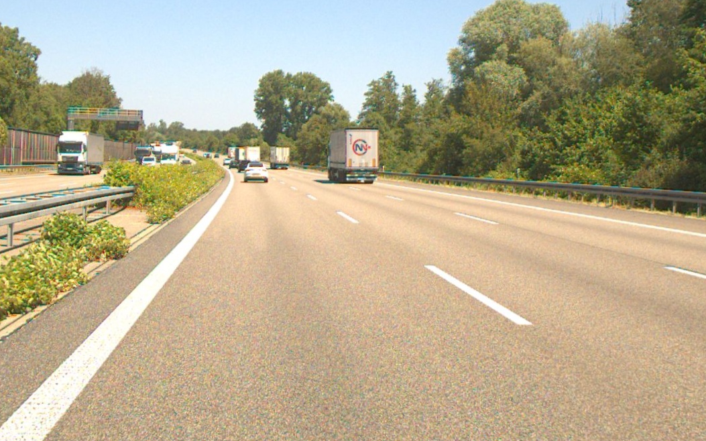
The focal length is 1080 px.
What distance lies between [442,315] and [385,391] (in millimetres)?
3910

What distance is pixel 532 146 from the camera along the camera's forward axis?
66.8 m

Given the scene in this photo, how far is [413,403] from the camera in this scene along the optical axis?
7.10m

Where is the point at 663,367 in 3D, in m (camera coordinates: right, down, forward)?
(2.38, 1.07, 8.54)

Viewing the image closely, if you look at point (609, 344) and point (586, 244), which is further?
point (586, 244)

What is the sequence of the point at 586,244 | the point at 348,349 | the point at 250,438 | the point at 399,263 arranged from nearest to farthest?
the point at 250,438 < the point at 348,349 < the point at 399,263 < the point at 586,244

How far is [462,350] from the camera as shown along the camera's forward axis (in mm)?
9064

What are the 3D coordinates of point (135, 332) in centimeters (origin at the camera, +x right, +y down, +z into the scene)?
(-197, 96, 977)

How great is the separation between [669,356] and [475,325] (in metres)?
2.01

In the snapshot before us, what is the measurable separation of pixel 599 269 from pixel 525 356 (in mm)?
7890

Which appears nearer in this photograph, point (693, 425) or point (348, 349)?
point (693, 425)

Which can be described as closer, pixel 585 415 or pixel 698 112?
pixel 585 415

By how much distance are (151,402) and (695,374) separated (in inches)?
158

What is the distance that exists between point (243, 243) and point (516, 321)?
408 inches

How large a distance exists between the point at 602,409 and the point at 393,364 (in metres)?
1.85

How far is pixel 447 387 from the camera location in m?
7.58

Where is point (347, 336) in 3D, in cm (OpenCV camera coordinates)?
(-5, 99, 978)

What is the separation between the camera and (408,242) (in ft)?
70.4

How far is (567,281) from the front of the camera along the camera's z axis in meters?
14.7

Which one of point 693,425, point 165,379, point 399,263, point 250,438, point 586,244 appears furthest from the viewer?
point 586,244

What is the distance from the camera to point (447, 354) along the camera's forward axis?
891 centimetres

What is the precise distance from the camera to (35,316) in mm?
10771

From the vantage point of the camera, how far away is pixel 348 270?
51.4 ft
